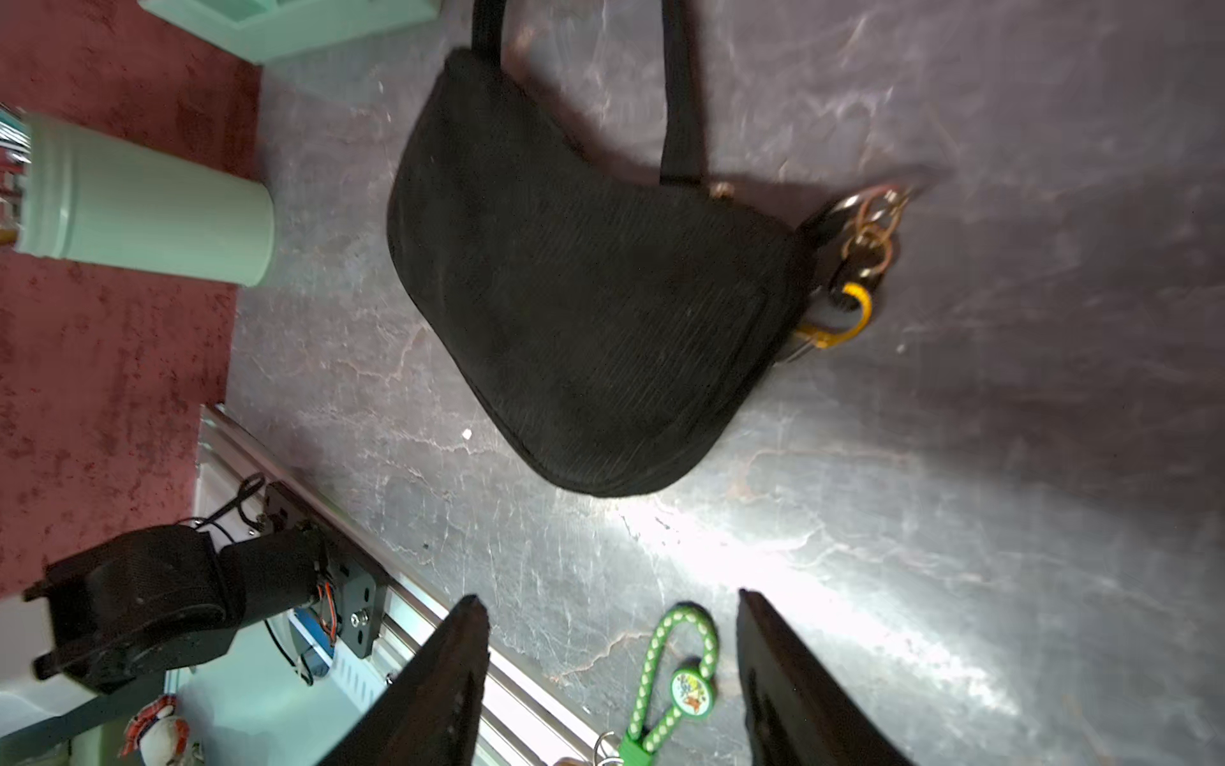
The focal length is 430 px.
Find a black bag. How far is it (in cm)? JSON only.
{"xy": [610, 301], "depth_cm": 19.7}
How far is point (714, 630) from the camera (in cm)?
20.9
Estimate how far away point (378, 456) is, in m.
0.352
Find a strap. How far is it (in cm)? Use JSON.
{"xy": [683, 163], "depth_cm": 20.9}
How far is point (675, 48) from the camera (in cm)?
21.9
